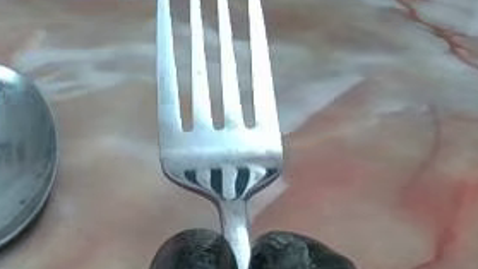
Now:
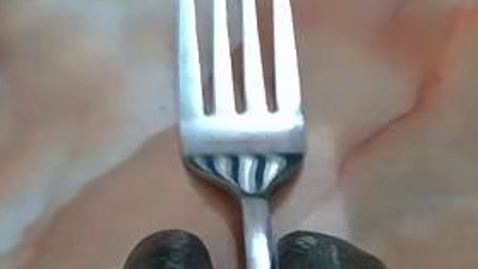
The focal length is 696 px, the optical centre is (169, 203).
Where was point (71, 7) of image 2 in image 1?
[129, 150]
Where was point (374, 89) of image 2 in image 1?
[399, 241]
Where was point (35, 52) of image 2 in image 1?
[97, 183]
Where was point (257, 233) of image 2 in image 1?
moved
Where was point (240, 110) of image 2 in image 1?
moved
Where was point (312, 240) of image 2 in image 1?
on the gripper
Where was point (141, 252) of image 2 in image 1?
on the gripper
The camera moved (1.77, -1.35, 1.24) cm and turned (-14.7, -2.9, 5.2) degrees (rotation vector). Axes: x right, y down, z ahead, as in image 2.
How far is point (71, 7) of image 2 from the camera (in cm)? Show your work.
Same point in image 1: (129, 150)
Lens distortion: small
Without the rotation = (129, 150) rotated by (14.7, 2.9, -5.2) degrees = (150, -34)
Disparity in x = 150 - 71 = 79 px
Pixels from centre = 150 - 169 = -19 px
Depth = (focal length * move right - pixels from centre * move ahead) / disparity = (696 * 1.77 - (-19) * 1.24) / 79 = (1231.92 - (-23.56)) / 79 = 1255.48 / 79 = 15.9 cm
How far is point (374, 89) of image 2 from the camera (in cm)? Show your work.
Same point in image 1: (399, 241)
Lens distortion: small
Without the rotation = (399, 241) rotated by (14.7, 2.9, -5.2) degrees = (439, 36)
Disparity in x = 439 - 374 = 65 px
Pixels from centre = 439 - 169 = 270 px
Depth = (focal length * move right - pixels from centre * move ahead) / disparity = (696 * 1.77 - 270 * 1.24) / 65 = (1231.92 - 334.8) / 65 = 897.12 / 65 = 13.8 cm
